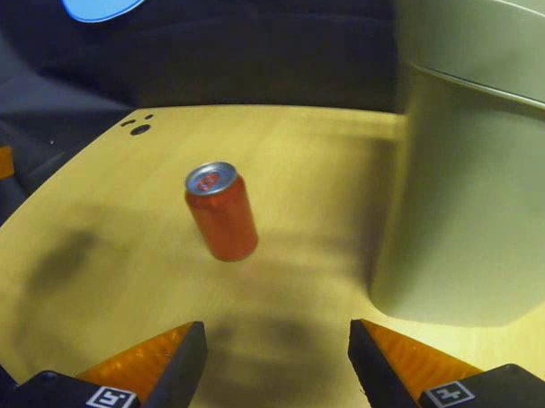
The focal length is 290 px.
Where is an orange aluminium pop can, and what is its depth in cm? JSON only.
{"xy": [214, 192], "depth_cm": 26.0}
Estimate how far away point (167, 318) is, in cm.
28.0
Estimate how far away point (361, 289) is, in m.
0.278
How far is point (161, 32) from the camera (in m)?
0.463
